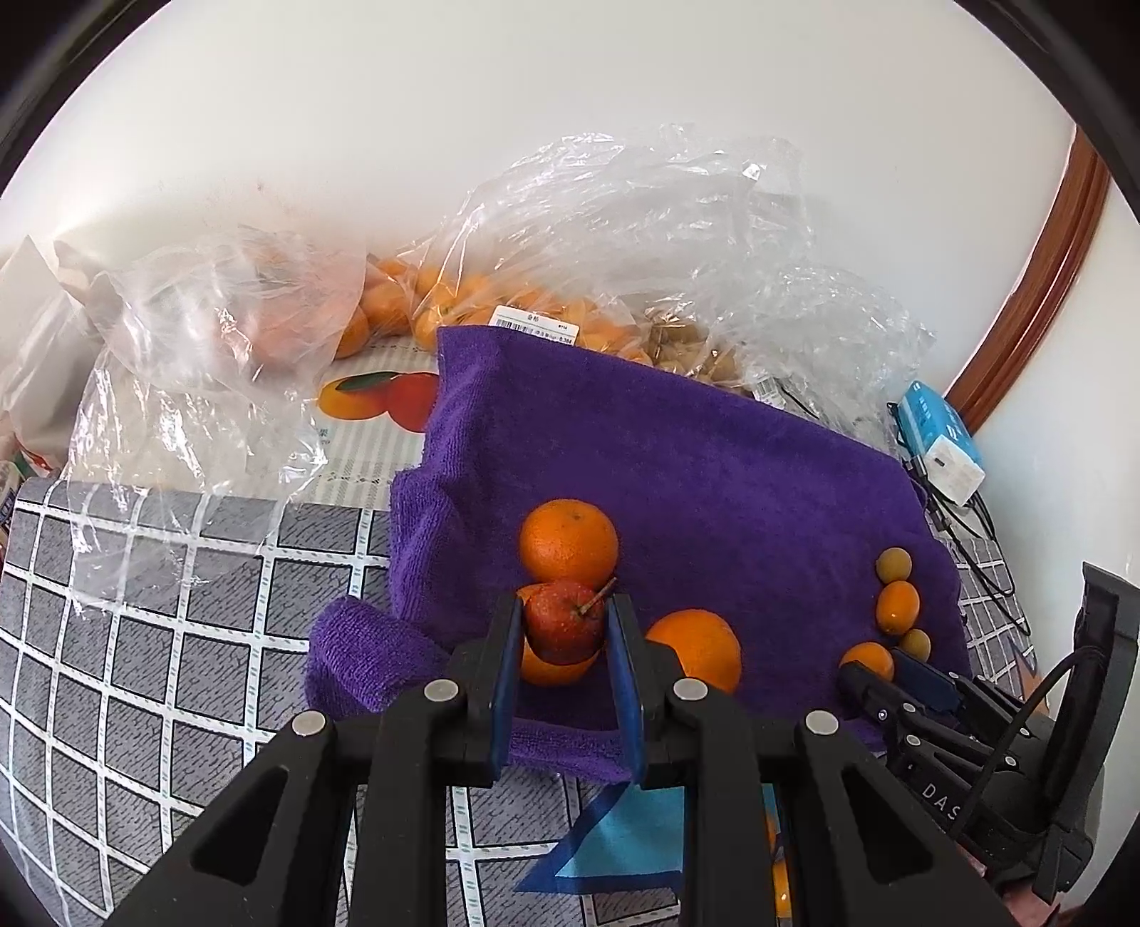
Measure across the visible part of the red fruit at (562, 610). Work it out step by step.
Real size ≈ 2.3 cm
Opposite edges: (559, 580), (569, 664)
Apparent size = sqrt((569 - 559)^2 + (664 - 580)^2) = 85 px
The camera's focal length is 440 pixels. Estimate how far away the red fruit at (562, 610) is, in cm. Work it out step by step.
Distance from the camera = focal length * real size / apparent size = 440 * 2.3 / 85 = 11.9 cm
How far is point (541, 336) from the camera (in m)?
0.245
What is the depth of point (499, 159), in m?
0.253
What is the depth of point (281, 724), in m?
0.123
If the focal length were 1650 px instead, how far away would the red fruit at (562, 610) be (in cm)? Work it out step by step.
Distance from the camera = focal length * real size / apparent size = 1650 * 2.3 / 85 = 44.6 cm
